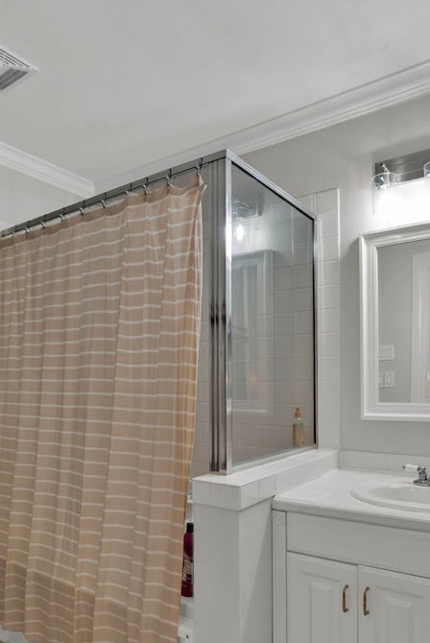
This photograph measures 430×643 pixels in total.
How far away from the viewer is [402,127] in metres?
2.26

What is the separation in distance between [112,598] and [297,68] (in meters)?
2.22

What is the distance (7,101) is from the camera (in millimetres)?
2462

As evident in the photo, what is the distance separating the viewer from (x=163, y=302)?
1.83 meters

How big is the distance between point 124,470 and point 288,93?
70.5 inches

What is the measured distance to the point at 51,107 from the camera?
2504 mm

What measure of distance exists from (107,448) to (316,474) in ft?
2.87

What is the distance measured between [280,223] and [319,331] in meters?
0.55

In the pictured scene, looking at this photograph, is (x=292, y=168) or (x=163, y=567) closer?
(x=163, y=567)

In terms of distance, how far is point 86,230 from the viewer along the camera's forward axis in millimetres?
2189

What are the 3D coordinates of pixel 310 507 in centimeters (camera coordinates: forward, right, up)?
(167, 33, -65)

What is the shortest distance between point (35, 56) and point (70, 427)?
1504 millimetres

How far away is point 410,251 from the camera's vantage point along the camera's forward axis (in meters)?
2.16

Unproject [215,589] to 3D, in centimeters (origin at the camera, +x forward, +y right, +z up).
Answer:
(160, 0, -89)

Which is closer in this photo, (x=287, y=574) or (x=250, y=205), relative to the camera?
(x=287, y=574)

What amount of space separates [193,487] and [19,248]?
153cm

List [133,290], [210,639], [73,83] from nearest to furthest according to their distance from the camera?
[210,639]
[133,290]
[73,83]

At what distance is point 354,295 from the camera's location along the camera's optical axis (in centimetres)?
231

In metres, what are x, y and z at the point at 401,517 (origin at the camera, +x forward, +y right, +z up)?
(1.49, 0.58, -0.61)

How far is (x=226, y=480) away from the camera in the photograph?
1.64 meters

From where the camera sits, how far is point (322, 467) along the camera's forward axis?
2125 millimetres

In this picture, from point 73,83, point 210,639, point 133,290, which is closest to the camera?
point 210,639

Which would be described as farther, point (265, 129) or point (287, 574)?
point (265, 129)
